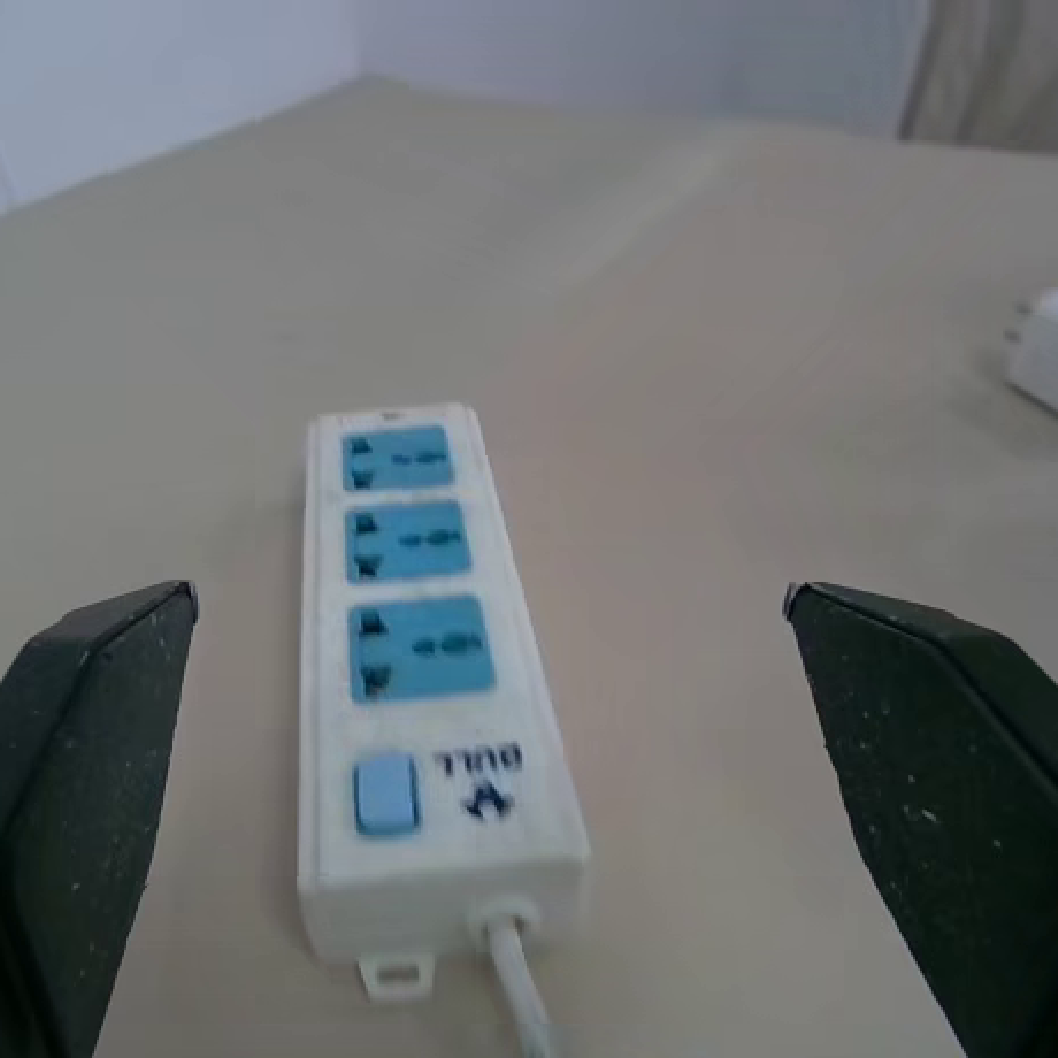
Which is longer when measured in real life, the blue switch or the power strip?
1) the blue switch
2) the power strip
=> 2
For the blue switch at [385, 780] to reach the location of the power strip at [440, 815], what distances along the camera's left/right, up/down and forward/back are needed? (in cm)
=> Right 1.1 cm, then down 0.6 cm, then back 0.6 cm
